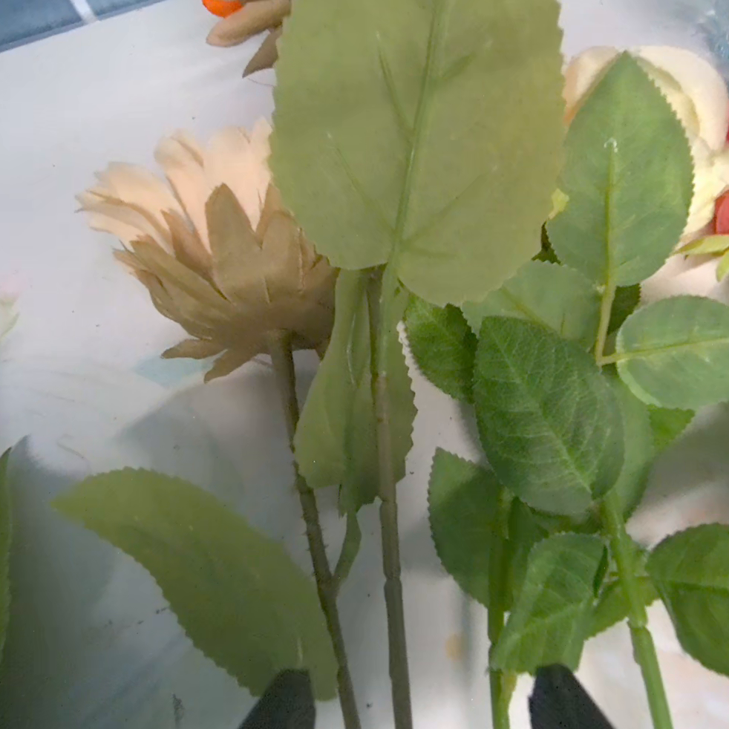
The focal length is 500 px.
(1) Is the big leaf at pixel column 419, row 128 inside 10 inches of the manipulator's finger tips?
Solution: Yep
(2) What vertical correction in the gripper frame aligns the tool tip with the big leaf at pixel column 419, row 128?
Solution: 3.4 inches up
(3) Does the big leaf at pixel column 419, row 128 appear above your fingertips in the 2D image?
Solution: Yep
